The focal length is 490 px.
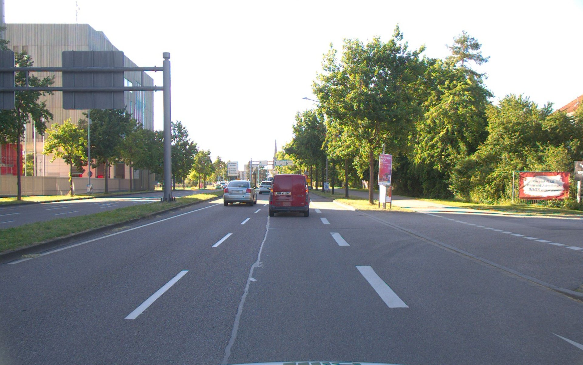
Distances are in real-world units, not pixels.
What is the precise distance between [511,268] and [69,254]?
855cm

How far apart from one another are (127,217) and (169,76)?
11621 mm

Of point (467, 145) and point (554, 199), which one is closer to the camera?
point (554, 199)

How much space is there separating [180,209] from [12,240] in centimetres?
1422

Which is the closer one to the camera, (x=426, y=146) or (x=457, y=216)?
(x=457, y=216)

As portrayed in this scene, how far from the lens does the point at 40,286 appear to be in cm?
701

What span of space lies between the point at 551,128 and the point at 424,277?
27118 millimetres

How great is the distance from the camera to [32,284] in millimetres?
7123

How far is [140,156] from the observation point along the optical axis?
6874cm

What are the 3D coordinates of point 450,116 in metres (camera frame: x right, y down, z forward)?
(12.21, -4.70, 38.80)

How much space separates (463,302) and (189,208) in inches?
820

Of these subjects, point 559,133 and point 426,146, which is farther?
point 426,146

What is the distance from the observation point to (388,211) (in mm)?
24137

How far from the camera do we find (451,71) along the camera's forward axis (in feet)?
147

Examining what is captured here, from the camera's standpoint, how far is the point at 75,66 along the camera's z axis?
2649 centimetres

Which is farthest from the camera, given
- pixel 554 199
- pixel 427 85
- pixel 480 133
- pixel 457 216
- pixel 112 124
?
pixel 112 124

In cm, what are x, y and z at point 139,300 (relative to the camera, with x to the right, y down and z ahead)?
(-201, 147, 627)

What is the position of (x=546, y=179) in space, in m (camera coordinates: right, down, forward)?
(14.01, -0.03, 27.50)

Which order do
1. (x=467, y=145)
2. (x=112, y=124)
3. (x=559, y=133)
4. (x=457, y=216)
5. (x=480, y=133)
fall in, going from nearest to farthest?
(x=457, y=216)
(x=559, y=133)
(x=467, y=145)
(x=480, y=133)
(x=112, y=124)

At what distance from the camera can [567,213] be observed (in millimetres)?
22289

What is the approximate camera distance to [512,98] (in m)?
33.5

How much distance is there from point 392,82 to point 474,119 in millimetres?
15012

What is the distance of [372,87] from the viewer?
29957mm
